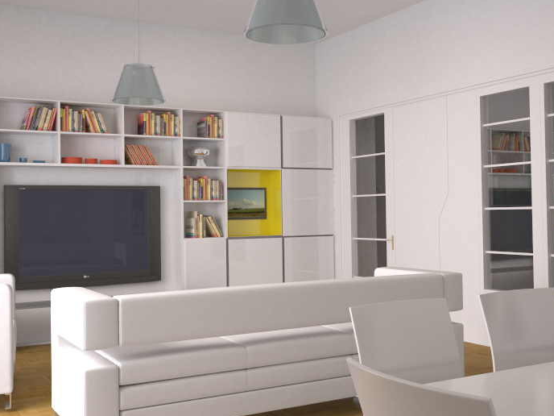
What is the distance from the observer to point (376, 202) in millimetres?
9601

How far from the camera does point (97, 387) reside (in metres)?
3.72

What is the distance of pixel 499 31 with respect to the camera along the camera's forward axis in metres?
6.54

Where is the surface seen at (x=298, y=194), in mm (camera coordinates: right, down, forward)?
(262, -163, 8745)

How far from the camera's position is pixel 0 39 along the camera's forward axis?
7.48 metres

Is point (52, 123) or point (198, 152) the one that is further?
point (198, 152)

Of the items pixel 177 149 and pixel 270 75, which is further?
pixel 270 75

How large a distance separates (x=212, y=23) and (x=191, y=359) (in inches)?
207

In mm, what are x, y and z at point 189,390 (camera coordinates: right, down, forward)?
(-482, 1006, 3971)

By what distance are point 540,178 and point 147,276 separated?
432cm

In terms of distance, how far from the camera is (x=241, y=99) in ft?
29.0

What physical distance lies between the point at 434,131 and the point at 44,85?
416cm

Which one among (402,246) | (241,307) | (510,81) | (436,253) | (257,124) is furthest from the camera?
(257,124)

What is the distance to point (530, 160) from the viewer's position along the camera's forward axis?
6302mm

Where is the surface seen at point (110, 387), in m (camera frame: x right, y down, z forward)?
(-0.87, 0.93, 3.76)

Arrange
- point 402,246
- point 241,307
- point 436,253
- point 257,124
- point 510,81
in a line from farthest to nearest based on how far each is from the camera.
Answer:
point 257,124 > point 402,246 > point 436,253 > point 510,81 > point 241,307

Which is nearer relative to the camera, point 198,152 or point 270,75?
point 198,152

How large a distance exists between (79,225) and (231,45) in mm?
2887

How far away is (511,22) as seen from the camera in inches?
252

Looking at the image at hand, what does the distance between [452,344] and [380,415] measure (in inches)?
50.4

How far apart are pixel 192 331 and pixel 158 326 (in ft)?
0.67

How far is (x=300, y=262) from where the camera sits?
8.75 m

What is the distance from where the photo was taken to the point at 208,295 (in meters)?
4.03
